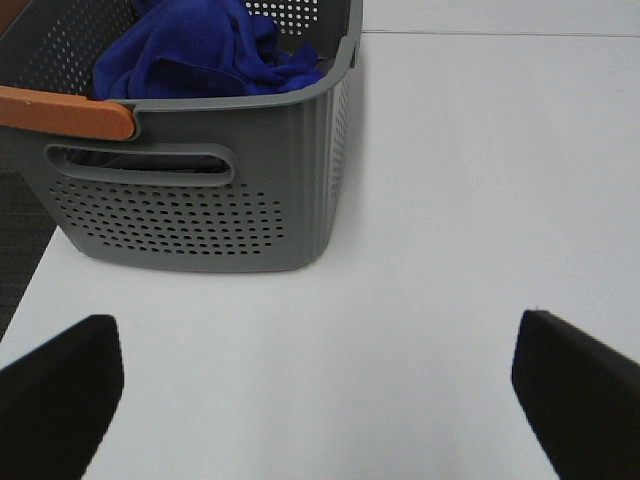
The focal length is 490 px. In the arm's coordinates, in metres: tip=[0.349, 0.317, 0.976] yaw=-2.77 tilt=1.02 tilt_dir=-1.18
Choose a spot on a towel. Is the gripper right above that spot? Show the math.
Towel: pixel (201, 49)
Where the gripper would land: below the picture
Error right in the picture ~ -0.115 m
Error up in the picture ~ 0.380 m
Picture right, in the arm's axes = (cos(yaw), sin(yaw)) = (cos(-2.77), sin(-2.77)) = (-0.932, -0.363)
Picture up, in the arm's axes = (-sin(yaw), cos(yaw)) = (0.363, -0.932)
Move = error right * picture right + error up * picture up = -0.115 * (-0.932, -0.363) + 0.380 * (0.363, -0.932) = (0.245, -0.312) m
Target = tip + move = (0.349, 0.317) + (0.245, -0.312) = (0.594, 0.005) m
Distance to move = sqrt(0.245**2 + (-0.312)**2) = 0.397 m
Lined up (within 0.02 m)? 0.397 >= 0.02, so no
